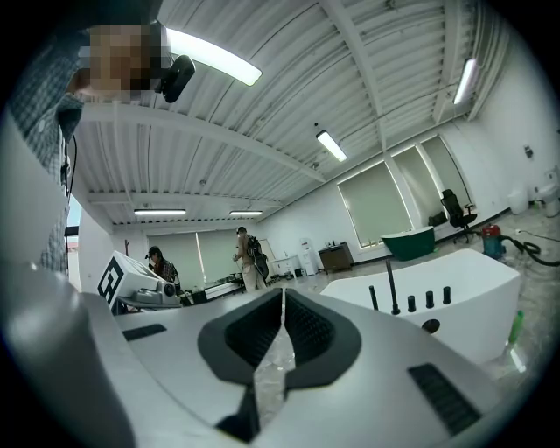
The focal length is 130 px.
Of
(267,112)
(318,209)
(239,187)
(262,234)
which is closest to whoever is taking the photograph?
(267,112)

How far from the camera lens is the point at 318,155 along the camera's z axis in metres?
2.988

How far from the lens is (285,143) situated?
2378 mm

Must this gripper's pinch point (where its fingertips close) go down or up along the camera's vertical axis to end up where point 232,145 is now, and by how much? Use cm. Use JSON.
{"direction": "up", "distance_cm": 137.2}

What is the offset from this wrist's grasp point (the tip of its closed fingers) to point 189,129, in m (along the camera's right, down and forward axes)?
(-1.148, -1.230, 1.161)

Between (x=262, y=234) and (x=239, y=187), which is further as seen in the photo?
(x=262, y=234)

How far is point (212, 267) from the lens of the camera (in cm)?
472.8

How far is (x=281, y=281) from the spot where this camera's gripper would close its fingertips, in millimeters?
5193

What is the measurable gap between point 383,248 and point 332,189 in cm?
248.4

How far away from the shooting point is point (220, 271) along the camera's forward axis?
4881 millimetres

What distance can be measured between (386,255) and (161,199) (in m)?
6.134

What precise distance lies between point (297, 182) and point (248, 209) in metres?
2.224

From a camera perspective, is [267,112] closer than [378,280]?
No

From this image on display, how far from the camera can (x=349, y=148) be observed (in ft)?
9.702

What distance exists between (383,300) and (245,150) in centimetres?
286.5

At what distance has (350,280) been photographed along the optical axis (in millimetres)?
1369

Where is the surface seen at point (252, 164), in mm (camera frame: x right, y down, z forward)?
(-602, -1250, 2695)

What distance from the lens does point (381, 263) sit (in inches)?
116.41

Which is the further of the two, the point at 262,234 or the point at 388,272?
the point at 262,234

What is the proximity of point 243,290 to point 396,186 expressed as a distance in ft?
20.655

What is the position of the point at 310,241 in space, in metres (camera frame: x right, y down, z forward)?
(1.124, 0.739, 4.793)

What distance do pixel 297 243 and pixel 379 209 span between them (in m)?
3.161

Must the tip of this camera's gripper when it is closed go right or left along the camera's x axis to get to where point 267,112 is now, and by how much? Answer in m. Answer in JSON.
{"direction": "left", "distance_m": 0.181}

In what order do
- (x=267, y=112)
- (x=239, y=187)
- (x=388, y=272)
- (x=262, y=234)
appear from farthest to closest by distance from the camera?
(x=262, y=234) > (x=239, y=187) > (x=267, y=112) > (x=388, y=272)

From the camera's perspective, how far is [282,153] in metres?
2.573

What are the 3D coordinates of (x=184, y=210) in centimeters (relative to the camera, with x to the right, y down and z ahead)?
(-244.2, -27.7, 290.4)

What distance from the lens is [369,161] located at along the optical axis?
339.5cm
